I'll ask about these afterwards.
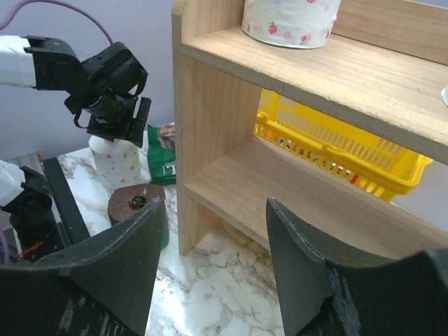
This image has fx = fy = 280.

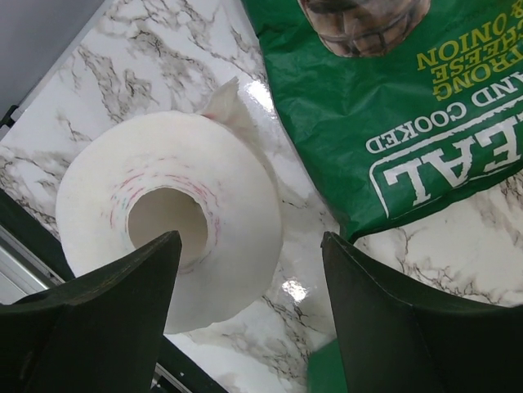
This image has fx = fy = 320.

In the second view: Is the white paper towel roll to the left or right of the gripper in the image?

left

